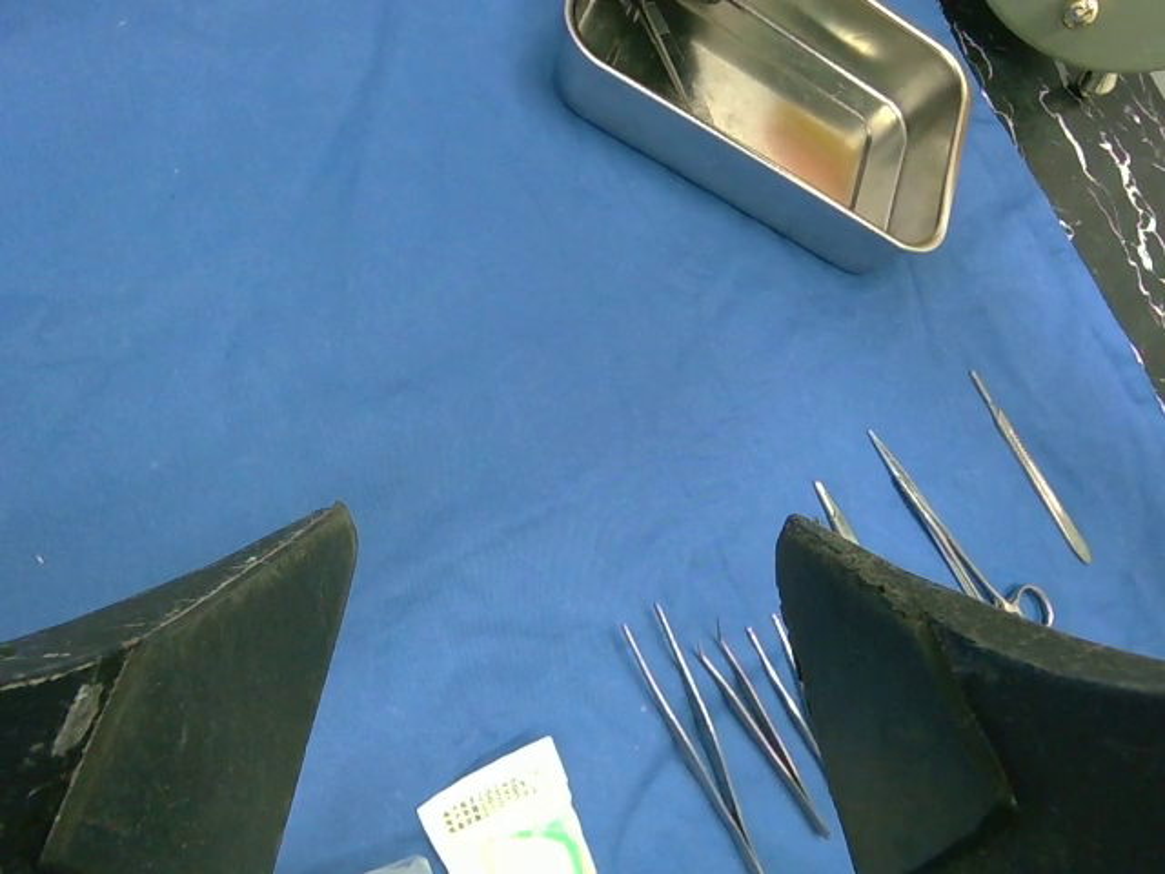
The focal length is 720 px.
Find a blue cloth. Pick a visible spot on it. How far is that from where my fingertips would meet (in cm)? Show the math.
Where the fingertips would meet: pixel (560, 532), depth ≈ 14.9 cm
Blue cloth: pixel (324, 255), depth ≈ 31.8 cm
Ahead = object depth − fingertip depth = 31.8 − 14.9 = 16.9 cm
Right of the fingertips ≈ -10.7 cm
Down from the fingertips ≈ -10.2 cm
Distance = √(ahead² + right² + down²) = √(16.9² + (-10.7)² + (-10.2)²) = 22.5 cm
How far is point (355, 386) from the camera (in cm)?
30.9
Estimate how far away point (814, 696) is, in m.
0.124
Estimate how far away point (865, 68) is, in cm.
45.1
